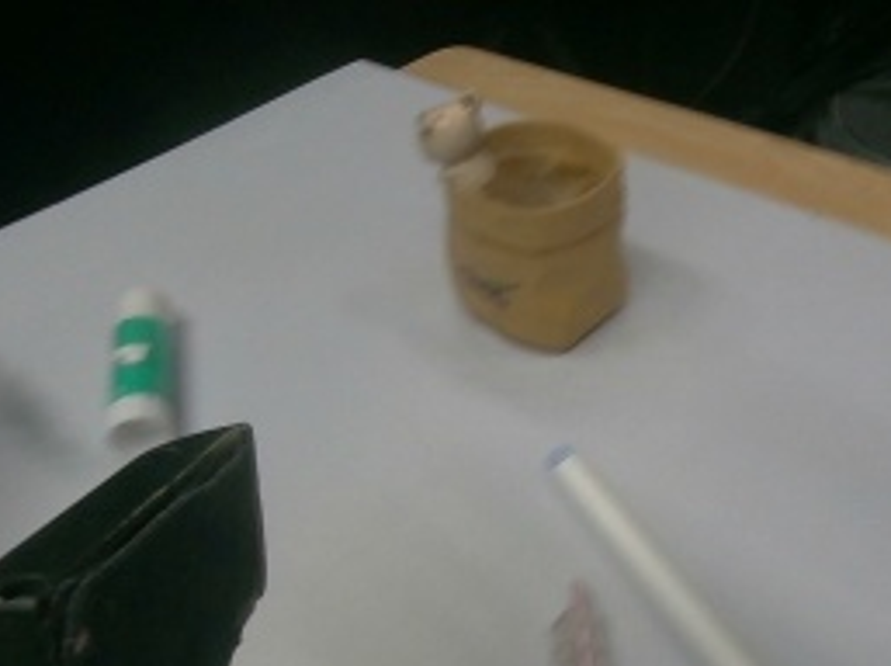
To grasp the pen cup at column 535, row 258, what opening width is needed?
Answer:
approximately 73 millimeters
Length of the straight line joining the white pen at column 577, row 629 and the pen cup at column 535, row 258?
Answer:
approximately 146 millimeters
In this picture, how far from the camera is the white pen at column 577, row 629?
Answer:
approximately 252 millimeters
